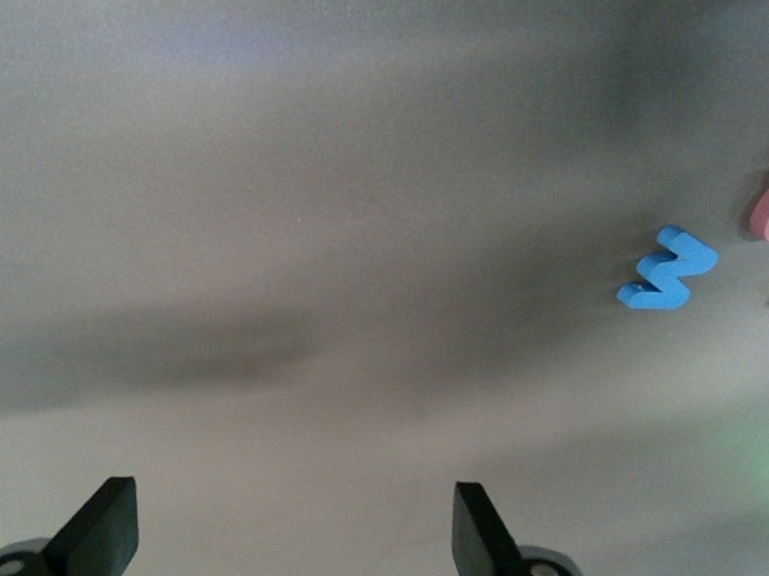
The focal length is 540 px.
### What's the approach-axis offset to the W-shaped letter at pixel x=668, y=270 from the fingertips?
7.5 centimetres

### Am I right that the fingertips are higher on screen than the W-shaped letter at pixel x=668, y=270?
no

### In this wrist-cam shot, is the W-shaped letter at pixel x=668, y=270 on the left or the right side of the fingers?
right

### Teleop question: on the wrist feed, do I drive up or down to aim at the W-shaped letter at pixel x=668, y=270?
up

